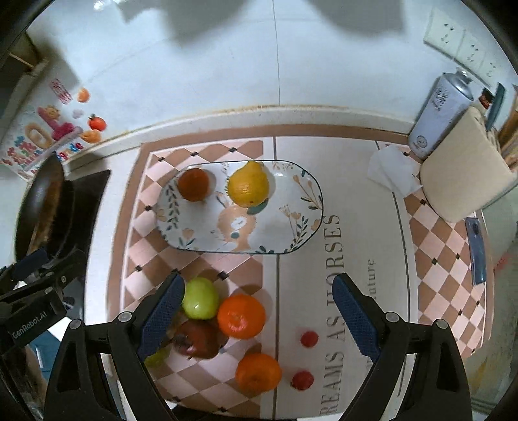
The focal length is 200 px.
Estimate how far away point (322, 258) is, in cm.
29.5
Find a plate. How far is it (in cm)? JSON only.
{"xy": [279, 225], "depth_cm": 31.2}
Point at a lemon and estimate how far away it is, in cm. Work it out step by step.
Pixel: (249, 186)
Edge pixels: (231, 199), (265, 174)
Span in the image = √((265 − 231)² + (199 − 174)²) = 42 px
Actual span ≈ 6.2 cm
Distance from the camera = focal length × actual span ÷ span in the image = 200 × 6.2 ÷ 42 = 29.5 cm
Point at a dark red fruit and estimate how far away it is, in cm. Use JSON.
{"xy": [303, 380], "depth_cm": 21.2}
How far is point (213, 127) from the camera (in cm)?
40.5
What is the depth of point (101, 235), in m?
0.355
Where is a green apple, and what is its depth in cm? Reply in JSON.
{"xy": [200, 303], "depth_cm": 24.5}
